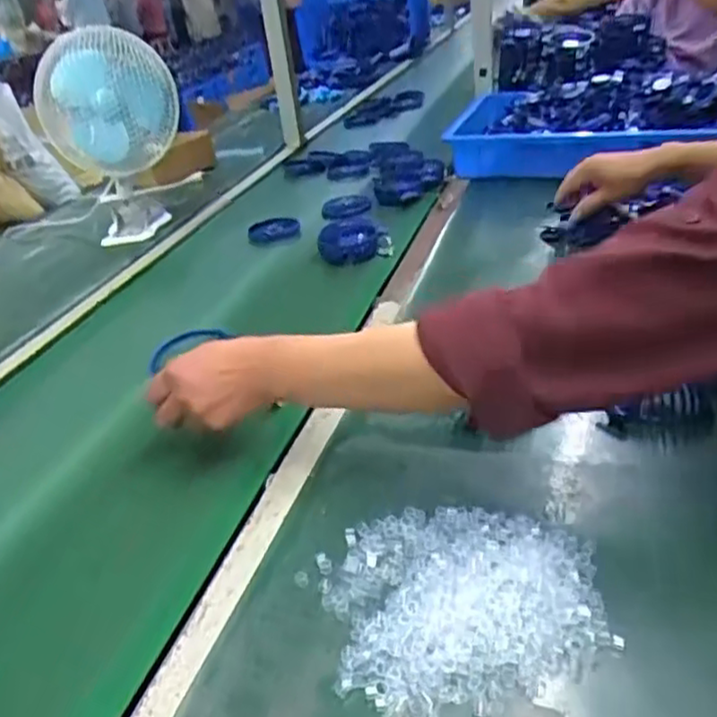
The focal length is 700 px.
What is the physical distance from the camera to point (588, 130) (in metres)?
1.215

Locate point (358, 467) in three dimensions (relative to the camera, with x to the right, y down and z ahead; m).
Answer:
(0.000, 0.093, 0.596)

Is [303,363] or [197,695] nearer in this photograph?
[197,695]

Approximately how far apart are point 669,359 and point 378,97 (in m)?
1.689

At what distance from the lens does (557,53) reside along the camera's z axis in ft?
4.883

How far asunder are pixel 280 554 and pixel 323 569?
4.0 centimetres

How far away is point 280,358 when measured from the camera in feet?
1.788

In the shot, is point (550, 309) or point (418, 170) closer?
point (550, 309)

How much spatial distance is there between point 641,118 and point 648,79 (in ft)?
0.277

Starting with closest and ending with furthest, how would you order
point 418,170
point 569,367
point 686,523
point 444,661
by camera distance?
point 444,661, point 569,367, point 686,523, point 418,170

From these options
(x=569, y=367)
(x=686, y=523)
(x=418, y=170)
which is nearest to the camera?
(x=569, y=367)

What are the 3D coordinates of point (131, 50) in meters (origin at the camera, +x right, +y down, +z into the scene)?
(-0.334, -0.453, 1.051)

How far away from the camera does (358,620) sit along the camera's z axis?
0.456m

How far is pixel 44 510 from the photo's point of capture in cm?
88.0

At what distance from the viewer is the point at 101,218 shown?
4.297 feet

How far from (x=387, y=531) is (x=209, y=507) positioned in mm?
245

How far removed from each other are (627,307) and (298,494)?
293 millimetres

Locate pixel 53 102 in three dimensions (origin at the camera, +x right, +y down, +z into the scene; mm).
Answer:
(-468, -392, 1093)

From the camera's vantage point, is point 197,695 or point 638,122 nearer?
point 197,695

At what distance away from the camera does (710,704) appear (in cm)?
41.6

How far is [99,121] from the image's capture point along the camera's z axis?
1.094 metres

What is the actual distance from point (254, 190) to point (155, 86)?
38.9 centimetres

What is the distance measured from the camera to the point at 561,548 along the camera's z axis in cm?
47.6
